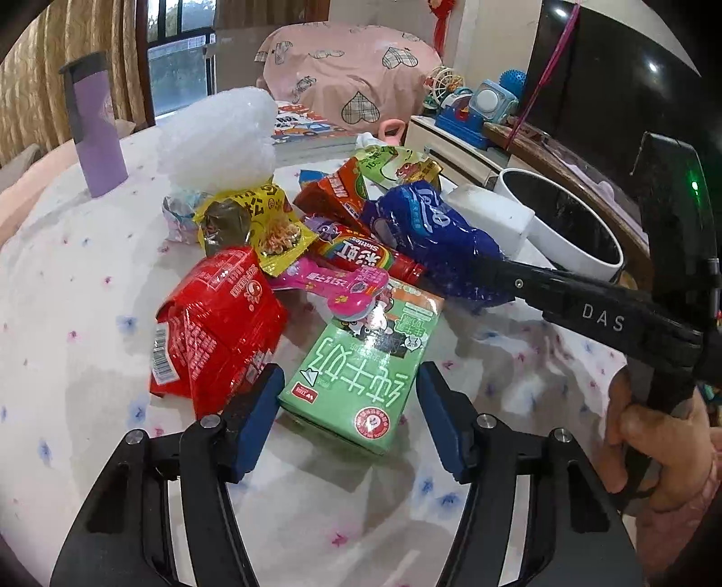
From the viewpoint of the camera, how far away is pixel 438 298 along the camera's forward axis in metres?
0.140

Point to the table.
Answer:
[68,294]

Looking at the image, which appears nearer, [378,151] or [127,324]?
[127,324]

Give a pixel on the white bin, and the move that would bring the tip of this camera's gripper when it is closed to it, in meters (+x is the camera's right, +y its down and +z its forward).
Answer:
(573, 253), offset (0.224, -0.077, 0.075)

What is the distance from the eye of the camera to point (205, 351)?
0.099 m

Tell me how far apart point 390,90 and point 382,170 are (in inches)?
50.85

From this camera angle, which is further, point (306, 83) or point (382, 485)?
point (306, 83)

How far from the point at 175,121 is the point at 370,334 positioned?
137mm

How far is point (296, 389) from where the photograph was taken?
0.105m

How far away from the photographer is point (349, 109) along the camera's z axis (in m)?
1.168

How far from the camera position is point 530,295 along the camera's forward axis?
0.113m

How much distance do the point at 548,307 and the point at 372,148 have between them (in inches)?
10.94

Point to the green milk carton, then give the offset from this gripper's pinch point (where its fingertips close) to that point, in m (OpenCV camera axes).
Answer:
(361,361), offset (0.006, -0.007, -0.016)

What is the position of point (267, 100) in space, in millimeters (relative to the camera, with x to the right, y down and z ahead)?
(-42, -104, 118)

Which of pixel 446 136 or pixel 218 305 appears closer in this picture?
pixel 218 305

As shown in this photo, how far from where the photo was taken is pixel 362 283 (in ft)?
0.444

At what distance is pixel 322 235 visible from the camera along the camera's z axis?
175 millimetres

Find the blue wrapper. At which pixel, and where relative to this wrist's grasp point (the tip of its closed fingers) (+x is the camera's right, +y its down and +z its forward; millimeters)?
(429, 235), offset (52, -73, 36)

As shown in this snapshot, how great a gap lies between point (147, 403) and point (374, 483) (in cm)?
12.4

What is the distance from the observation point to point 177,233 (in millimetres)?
174

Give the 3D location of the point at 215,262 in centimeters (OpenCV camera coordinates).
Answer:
(-6.2, -1.6, 11.9)
